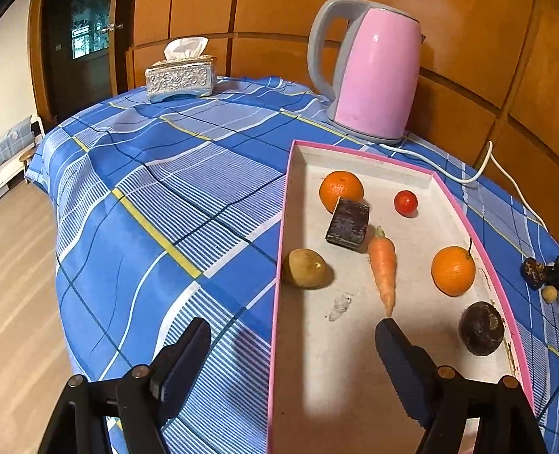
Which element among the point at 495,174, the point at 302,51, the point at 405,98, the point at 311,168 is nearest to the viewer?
the point at 311,168

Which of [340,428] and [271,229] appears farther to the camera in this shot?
[271,229]

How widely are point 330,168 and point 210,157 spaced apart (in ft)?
0.473

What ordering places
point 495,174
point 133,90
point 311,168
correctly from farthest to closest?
point 133,90 → point 495,174 → point 311,168

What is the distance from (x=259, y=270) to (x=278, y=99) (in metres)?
0.449

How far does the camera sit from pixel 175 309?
0.486ft

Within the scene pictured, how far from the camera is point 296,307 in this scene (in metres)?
0.150

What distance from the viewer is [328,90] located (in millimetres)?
355

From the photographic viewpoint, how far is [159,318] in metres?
0.150

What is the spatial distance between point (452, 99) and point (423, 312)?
0.483m

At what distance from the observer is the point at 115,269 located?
17.9cm

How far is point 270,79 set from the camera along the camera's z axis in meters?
0.614

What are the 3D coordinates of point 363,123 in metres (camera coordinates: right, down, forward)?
(0.129, -0.168, 0.355)

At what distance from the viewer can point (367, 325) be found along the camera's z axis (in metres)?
0.145

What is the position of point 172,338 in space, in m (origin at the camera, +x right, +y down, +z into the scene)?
(-0.074, 0.073, 0.144)

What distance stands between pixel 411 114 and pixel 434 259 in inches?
17.00

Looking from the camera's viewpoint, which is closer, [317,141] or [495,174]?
[317,141]

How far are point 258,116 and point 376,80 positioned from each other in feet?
0.682

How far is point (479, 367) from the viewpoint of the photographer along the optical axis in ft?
0.387

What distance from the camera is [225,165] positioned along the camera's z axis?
278mm

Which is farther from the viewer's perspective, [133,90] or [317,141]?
[133,90]

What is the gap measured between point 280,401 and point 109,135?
427 millimetres

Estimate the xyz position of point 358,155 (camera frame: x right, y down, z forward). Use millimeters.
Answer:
(90, -84, 269)
